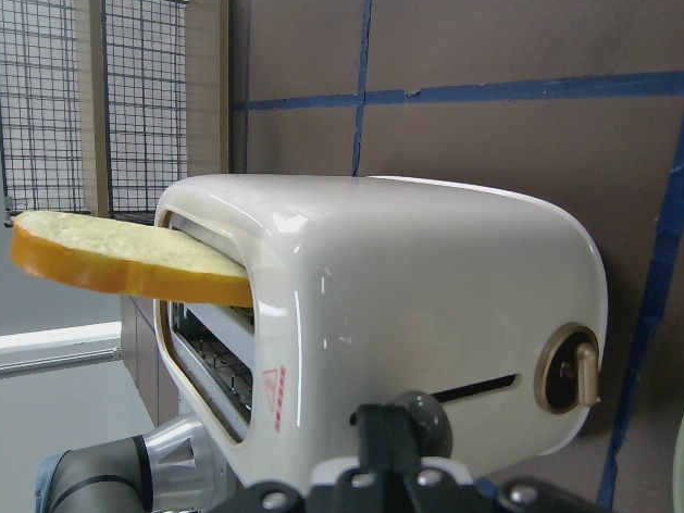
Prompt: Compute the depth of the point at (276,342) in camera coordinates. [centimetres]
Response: 17.3 cm

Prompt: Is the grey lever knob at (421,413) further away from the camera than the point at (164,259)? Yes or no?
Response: No

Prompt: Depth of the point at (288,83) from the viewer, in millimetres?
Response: 506 mm

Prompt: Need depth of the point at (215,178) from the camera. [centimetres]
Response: 27.4 cm

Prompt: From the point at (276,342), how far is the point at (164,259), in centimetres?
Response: 6.5 cm

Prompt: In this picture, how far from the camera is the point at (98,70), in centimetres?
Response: 55.7 cm

